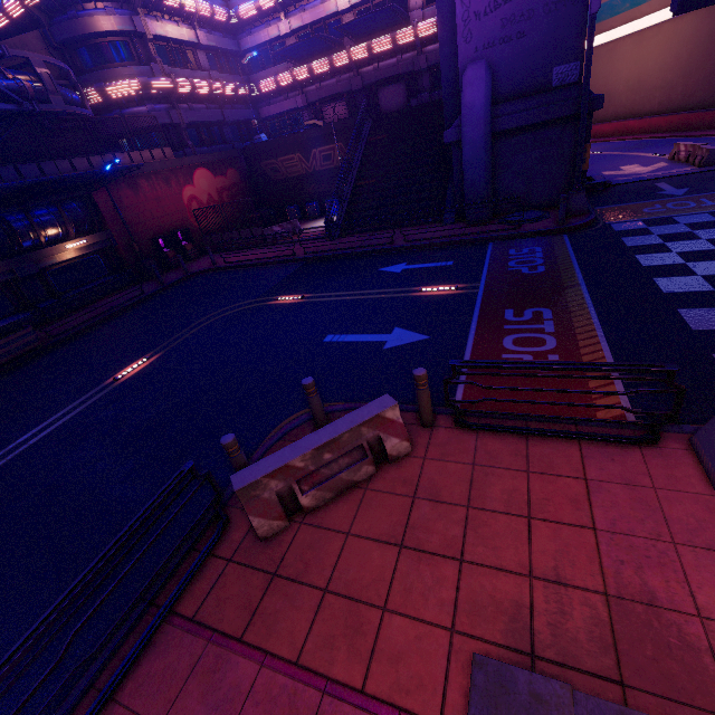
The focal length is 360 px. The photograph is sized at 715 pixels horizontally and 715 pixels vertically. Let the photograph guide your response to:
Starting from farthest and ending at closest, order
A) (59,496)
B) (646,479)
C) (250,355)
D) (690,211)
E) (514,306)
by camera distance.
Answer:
1. (690,211)
2. (250,355)
3. (514,306)
4. (59,496)
5. (646,479)

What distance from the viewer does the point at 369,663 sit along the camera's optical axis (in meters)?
3.40

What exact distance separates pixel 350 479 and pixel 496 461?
2.09 meters

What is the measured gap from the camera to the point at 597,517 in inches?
162

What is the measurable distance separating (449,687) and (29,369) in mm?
16182

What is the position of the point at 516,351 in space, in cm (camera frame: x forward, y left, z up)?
(759, -338, 13)

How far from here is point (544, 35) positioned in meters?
13.8

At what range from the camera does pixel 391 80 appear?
89.6 feet

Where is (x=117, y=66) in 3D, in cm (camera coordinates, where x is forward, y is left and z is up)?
(2172, 1456, 1768)

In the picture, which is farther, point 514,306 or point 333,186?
point 333,186

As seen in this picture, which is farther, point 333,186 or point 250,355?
point 333,186

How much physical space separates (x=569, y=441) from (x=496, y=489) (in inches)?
53.9

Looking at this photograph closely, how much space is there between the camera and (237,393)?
333 inches

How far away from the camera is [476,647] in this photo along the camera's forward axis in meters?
3.33

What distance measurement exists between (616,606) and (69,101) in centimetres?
2672

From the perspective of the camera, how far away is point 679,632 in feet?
10.3

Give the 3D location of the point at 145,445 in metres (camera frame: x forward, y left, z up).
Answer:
(7.47, 4.42, -1.83)

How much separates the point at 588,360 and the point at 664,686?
16.8ft

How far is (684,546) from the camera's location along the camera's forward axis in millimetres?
3680

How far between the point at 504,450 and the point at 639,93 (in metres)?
42.6

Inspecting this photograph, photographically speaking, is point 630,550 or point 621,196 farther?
point 621,196

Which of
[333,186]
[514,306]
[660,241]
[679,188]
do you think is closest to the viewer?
[514,306]

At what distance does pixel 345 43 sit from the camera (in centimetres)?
2659
